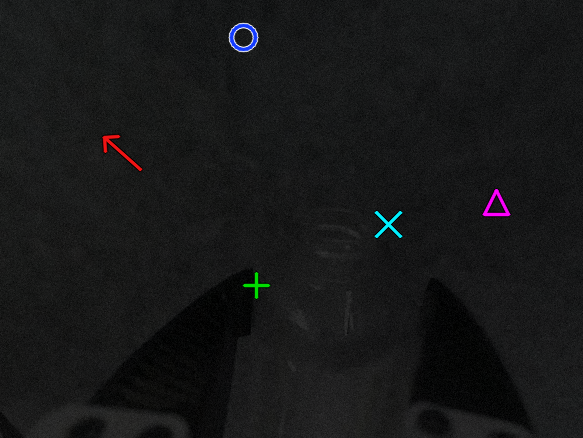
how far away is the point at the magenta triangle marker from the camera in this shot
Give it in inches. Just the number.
5
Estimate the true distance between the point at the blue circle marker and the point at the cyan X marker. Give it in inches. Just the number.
3
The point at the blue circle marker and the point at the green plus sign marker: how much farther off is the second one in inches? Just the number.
1
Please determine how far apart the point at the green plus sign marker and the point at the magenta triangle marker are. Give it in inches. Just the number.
3
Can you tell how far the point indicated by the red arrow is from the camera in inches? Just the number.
5
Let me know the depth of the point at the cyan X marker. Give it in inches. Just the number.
5
